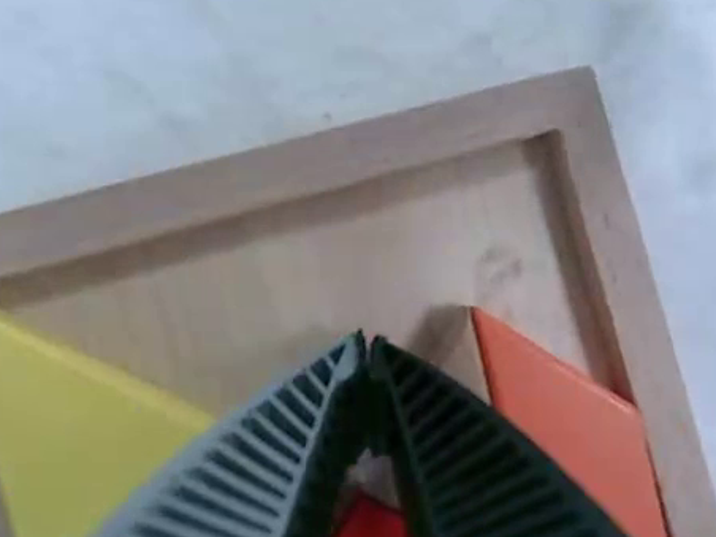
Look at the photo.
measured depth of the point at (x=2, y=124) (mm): 123
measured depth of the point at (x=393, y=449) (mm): 107
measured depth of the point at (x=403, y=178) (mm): 124
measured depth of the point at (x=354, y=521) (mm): 120
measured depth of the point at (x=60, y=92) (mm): 123
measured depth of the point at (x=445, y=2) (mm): 128
